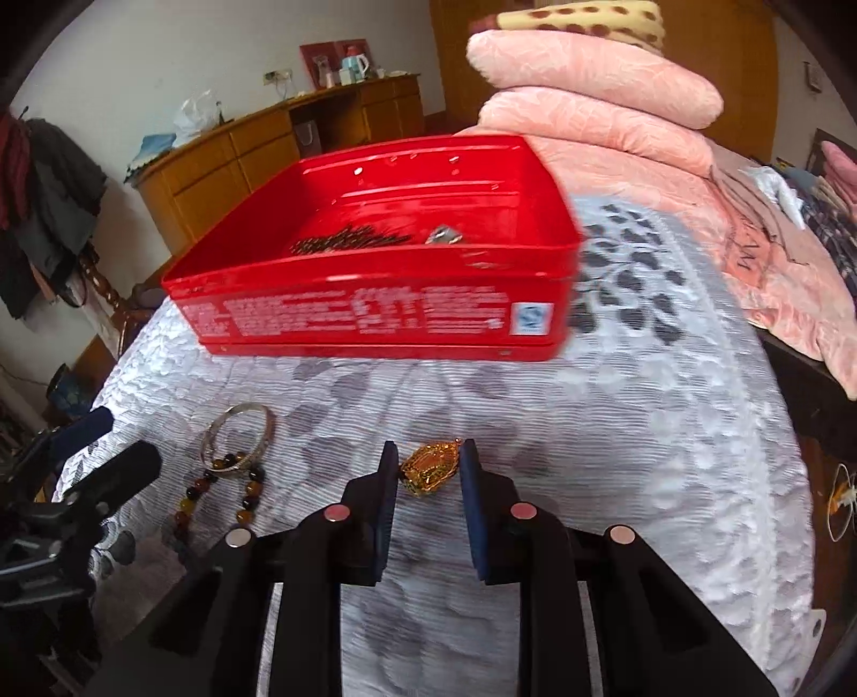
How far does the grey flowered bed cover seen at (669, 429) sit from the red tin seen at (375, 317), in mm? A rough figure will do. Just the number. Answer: 155
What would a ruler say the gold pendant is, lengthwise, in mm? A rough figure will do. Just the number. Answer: 28
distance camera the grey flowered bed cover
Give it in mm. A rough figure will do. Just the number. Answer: 127
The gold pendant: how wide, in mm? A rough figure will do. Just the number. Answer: 16
